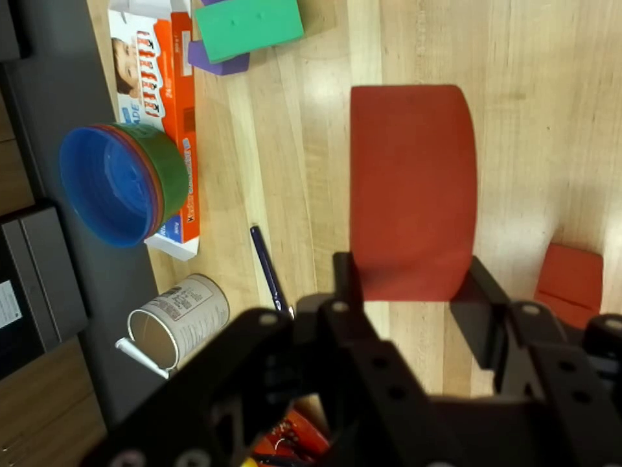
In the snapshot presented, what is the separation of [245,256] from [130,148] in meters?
0.166

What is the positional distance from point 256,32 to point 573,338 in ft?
1.006

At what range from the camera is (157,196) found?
0.433 meters

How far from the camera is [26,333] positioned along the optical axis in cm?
251.5

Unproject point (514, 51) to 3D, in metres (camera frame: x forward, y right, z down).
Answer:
(0.312, 0.135, -0.121)

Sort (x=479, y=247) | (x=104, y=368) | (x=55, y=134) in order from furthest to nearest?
1. (x=104, y=368)
2. (x=55, y=134)
3. (x=479, y=247)

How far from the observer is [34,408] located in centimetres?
267.8

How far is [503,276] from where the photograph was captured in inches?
14.84

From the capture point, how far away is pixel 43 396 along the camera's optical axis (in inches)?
106.85

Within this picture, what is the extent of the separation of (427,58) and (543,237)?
157 mm

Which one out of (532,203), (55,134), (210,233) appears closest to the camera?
(532,203)

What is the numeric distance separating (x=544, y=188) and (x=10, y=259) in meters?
2.619

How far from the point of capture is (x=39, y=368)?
2663mm

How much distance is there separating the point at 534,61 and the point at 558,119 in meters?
0.041

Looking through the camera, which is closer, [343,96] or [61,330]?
[343,96]

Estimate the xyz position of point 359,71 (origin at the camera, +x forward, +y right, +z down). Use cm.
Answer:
(37.3, 3.9, -12.8)

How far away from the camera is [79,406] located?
9.720 ft

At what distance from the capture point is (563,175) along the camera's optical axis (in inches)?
12.79

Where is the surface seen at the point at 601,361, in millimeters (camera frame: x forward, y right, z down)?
(112, 70, 31)

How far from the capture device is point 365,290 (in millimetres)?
155

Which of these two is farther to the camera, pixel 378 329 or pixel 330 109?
pixel 378 329

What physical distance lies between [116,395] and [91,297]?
746 millimetres

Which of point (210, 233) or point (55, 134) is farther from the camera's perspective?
point (55, 134)
